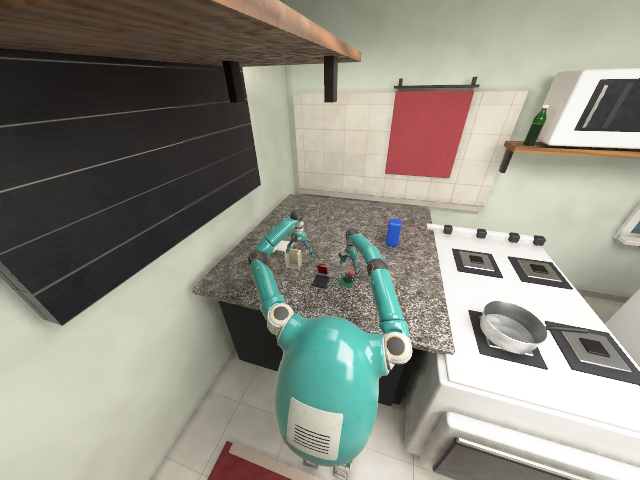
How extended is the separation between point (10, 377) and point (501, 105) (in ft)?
10.16

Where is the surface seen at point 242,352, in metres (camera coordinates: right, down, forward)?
(-0.600, 0.871, 1.853)

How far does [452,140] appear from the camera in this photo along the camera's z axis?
209.4 centimetres

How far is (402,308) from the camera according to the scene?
1299 millimetres

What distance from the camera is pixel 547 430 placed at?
98.7 cm

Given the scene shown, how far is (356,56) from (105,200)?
48.91 inches

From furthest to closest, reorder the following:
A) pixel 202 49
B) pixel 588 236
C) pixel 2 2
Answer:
1. pixel 588 236
2. pixel 202 49
3. pixel 2 2

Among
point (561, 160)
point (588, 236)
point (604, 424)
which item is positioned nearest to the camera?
point (604, 424)

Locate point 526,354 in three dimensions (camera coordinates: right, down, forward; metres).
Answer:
(0.928, 0.515, 1.075)

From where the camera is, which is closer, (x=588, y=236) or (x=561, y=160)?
(x=561, y=160)

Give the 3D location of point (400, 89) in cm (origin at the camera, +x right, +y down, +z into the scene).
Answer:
(69.4, -129.7, 206.2)

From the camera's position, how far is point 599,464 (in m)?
0.94

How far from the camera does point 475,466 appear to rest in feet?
3.64

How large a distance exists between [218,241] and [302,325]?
41.63 inches

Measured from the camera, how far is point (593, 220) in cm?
216.2

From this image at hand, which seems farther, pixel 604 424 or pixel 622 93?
pixel 622 93

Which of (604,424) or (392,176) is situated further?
(392,176)

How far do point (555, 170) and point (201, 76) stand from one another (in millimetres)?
2759

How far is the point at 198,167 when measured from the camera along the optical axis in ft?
4.23

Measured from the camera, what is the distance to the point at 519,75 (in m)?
1.80

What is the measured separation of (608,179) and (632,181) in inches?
6.16

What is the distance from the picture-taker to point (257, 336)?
165.7 centimetres

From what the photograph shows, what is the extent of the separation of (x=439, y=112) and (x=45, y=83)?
2320mm
